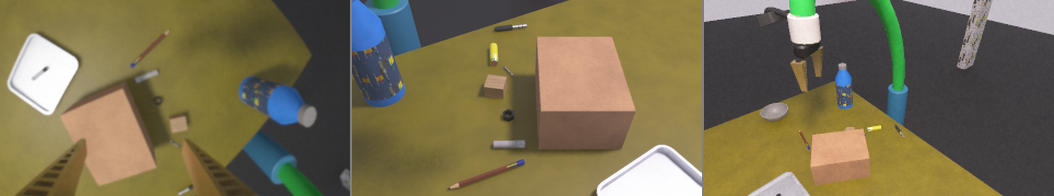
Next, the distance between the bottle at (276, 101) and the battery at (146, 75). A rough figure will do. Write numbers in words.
Twenty-three centimetres.
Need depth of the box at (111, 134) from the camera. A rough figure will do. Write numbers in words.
Thirty-two centimetres.
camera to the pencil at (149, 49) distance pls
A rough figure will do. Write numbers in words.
Thirty-seven centimetres.
